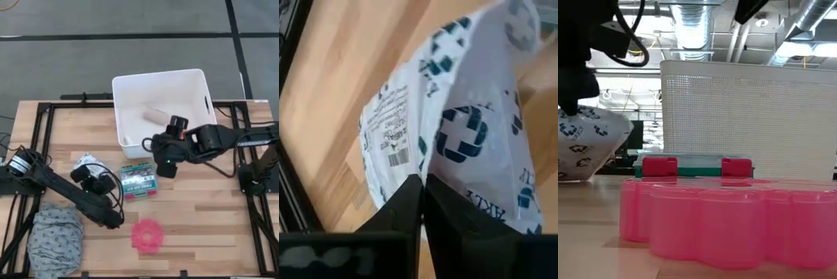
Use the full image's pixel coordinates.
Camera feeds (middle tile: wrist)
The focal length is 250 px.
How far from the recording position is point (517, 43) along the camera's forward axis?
0.366 ft

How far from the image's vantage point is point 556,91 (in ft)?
0.540

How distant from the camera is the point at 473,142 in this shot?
0.339 feet

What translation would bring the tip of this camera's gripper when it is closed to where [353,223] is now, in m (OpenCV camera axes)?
(-0.079, 0.078, 0.179)

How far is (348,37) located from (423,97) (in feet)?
0.815

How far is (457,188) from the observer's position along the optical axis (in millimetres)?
105

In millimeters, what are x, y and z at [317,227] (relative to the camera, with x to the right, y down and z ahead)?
(-137, 119, 329)

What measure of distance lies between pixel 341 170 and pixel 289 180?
131mm

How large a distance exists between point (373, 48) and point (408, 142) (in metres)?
0.198

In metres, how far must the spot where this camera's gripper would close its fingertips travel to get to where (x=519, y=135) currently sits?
0.046

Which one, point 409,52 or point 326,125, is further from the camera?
point 326,125

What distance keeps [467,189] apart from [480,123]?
2.8cm

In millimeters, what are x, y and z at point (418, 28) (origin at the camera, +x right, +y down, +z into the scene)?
(-1, -104, 236)

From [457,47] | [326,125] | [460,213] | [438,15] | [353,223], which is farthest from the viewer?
[326,125]

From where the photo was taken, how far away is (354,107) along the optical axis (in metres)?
0.294

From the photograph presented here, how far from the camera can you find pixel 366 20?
28.6cm

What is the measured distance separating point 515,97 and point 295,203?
348 mm

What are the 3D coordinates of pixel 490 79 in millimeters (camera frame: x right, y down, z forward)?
(28, -24, 102)

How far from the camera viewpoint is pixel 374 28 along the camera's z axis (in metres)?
0.276

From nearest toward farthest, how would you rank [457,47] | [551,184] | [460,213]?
1. [460,213]
2. [457,47]
3. [551,184]

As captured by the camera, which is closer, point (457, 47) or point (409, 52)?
point (457, 47)

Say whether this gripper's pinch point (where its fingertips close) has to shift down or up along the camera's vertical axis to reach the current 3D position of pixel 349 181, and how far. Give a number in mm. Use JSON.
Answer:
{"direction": "down", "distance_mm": 31}

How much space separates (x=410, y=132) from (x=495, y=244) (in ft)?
0.245

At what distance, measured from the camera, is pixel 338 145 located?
312 mm

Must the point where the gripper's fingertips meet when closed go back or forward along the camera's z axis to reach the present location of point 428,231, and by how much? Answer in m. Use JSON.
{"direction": "back", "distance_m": 0.019}

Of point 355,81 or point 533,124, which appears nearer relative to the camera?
point 533,124

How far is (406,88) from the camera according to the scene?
0.114 m
